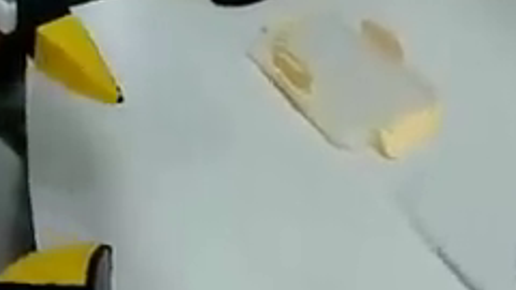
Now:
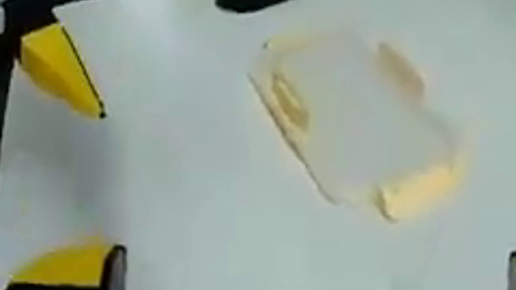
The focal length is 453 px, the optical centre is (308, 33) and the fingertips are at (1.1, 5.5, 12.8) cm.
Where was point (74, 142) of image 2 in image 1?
[98, 122]
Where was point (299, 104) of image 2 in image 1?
[303, 69]
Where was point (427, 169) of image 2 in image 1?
[412, 114]
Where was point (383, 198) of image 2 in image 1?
[381, 140]
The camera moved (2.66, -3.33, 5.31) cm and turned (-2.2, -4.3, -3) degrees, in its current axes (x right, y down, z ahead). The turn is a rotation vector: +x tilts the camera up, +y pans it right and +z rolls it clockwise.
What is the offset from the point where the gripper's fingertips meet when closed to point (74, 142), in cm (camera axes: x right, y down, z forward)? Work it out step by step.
Match in image 1: (98, 122)
Lens distortion: too large to triangulate
Depth ≈ 29.8 cm
Right of the camera ≈ -17.4 cm
Down from the camera ≈ 8.1 cm
Offset = (right, down, depth) - fingertips = (-17.4, 8.1, 29.8) - (1.1, 5.5, 12.8) = (-18.5, 2.6, 17.0) cm
Between the fingers? no
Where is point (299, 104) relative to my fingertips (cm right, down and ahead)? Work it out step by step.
Match in image 1: (303, 69)
Lens distortion: small
Corrected for the turn = (303, 69) rotated by (2.2, 4.3, 3) degrees = (336, 52)
Disparity in y = 52 - 104 = -52 px
Pixels from centre = 52 - 33 = 19 px
Depth = (focal length × move down - pixels from centre × move ahead) / disparity = (453 × (-3.33) - 19 × 5.31) / (-52) = (-1508.49 - 100.89) / (-52) = -1609.38 / (-52) = 30.9 cm
Right of the camera = (x - centre x) × depth / focal length = (299 - 308) × 30.9 / 453 = -0.6 cm
Down from the camera = (y - centre y) × depth / focal length = (104 - 33) × 30.9 / 453 = 4.8 cm
Offset = (right, down, depth) - fingertips = (-0.6, 4.8, 30.9) - (1.1, 5.5, 12.8) = (-1.7, -0.7, 18.1) cm
Between the fingers? no
